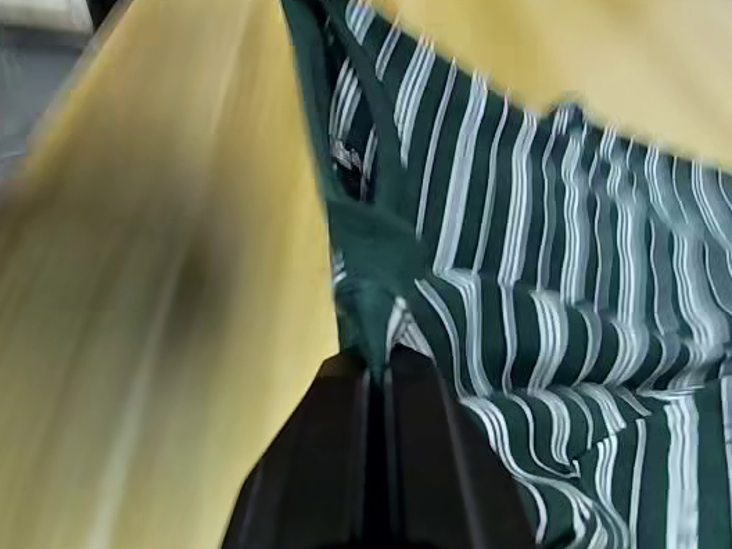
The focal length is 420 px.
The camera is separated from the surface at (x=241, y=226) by 0.216 m.
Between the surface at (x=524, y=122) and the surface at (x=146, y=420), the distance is 0.264 m.
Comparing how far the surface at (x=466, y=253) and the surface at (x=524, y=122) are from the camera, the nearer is the surface at (x=466, y=253).
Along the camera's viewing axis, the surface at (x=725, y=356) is 0.197 m out.
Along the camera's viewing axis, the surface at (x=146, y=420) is 0.158 m out.
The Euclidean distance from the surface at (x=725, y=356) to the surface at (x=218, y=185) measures 0.270 m.
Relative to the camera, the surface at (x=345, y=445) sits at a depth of 0.061 m.
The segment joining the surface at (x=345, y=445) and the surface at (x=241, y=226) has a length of 0.173 m.
